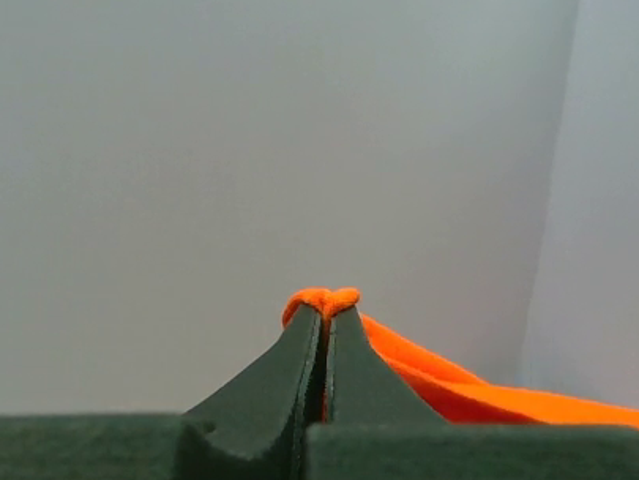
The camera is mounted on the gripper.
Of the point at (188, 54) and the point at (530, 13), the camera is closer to the point at (188, 54).
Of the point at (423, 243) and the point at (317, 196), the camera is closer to the point at (317, 196).
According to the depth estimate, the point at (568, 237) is 1004 mm from the camera.
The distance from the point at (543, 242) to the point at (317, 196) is 485 mm.
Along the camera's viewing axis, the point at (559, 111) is 957 mm out.
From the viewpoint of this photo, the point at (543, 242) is 1049 mm away.
